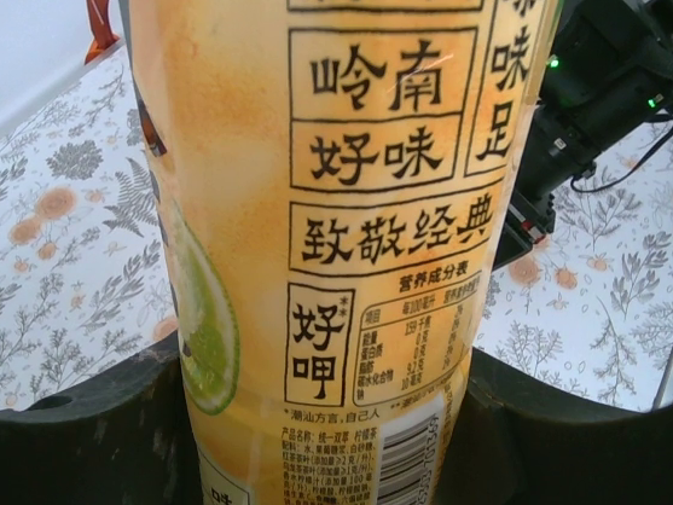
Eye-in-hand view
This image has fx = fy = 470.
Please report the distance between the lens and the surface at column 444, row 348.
7.4 cm
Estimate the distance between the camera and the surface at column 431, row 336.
7.1 cm
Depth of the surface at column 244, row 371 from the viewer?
6.9 cm
